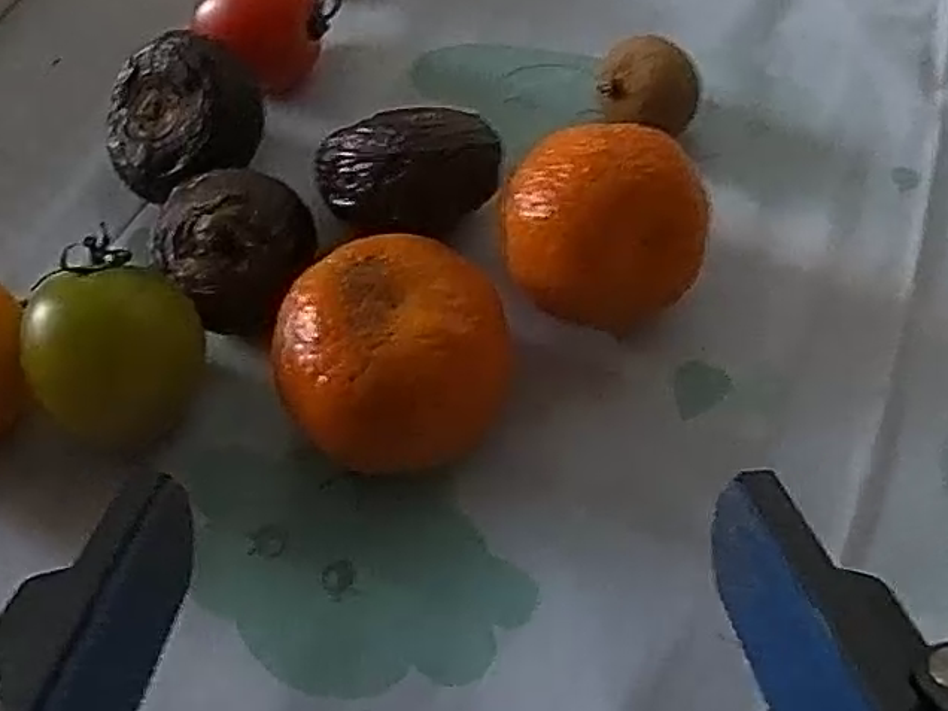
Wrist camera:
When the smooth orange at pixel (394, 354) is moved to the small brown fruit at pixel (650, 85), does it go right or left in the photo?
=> right
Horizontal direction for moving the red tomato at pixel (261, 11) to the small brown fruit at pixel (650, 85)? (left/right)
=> right
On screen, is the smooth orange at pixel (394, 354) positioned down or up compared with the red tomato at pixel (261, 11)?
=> down
